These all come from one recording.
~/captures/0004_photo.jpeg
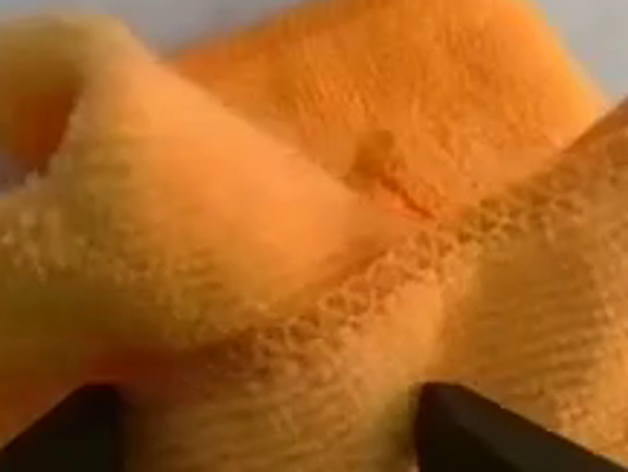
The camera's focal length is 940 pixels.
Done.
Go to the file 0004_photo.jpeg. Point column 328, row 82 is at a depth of 13.4 centimeters.
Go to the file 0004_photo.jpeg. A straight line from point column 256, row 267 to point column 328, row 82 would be 4.5 centimeters long.
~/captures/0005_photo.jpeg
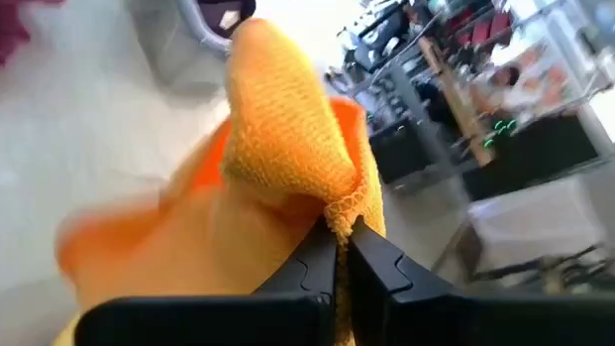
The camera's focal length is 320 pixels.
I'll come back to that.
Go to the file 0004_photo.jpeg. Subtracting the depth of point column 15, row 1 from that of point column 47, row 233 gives -3.8 centimeters.
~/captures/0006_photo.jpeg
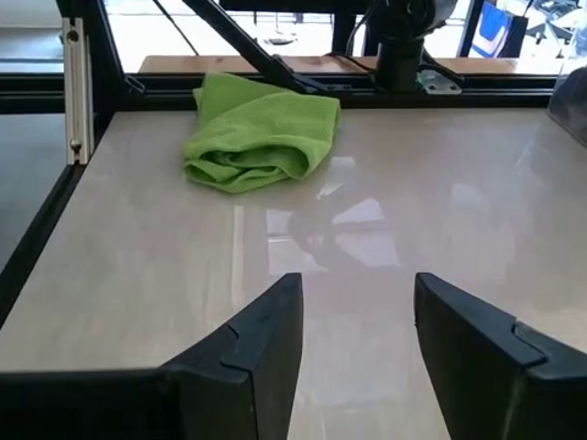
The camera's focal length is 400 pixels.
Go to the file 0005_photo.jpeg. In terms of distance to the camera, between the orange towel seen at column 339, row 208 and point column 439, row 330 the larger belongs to the orange towel seen at column 339, row 208.
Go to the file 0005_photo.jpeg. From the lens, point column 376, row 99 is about 330.5 centimeters away.
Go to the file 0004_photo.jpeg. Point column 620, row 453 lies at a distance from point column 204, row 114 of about 6.6 centimeters.
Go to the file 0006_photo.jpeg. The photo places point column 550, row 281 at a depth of 30.3 centimeters.
